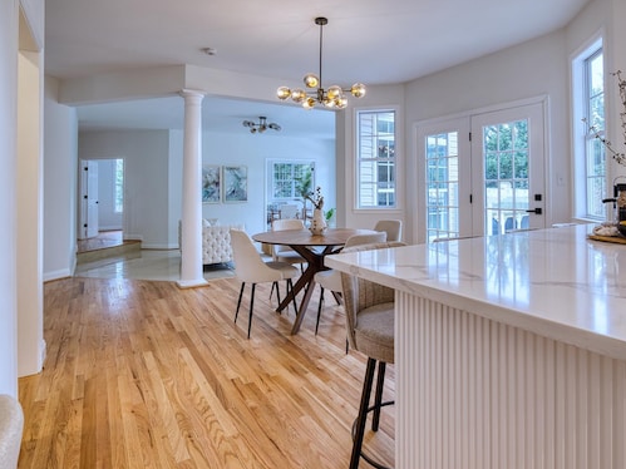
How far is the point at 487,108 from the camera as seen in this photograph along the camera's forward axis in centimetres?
446

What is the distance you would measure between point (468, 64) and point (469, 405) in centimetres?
468

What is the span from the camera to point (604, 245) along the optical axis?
1.45 meters

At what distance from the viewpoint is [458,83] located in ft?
15.9

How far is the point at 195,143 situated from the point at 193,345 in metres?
2.95

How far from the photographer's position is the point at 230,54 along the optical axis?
15.6 feet

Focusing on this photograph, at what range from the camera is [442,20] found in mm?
3670

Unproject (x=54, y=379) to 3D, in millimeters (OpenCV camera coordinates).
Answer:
(-1549, 877, 2679)

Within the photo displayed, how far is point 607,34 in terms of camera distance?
2888 mm

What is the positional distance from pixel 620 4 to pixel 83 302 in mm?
5423

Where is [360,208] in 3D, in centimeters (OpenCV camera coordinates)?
(67, -35, 580)

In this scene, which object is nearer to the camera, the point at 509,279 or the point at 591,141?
the point at 509,279

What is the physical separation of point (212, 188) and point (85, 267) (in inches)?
132

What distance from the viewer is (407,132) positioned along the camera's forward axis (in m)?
5.57

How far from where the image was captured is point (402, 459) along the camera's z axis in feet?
3.68

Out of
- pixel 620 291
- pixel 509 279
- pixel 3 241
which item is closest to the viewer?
pixel 620 291

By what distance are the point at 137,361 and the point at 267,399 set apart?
1124 millimetres

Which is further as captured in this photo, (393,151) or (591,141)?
(393,151)

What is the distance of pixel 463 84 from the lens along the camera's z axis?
478 centimetres

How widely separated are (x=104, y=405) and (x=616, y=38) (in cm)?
390

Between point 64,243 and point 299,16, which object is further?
point 64,243

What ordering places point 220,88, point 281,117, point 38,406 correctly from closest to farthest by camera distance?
point 38,406
point 220,88
point 281,117

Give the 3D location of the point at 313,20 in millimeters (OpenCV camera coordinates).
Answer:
(10, -1867, 3763)
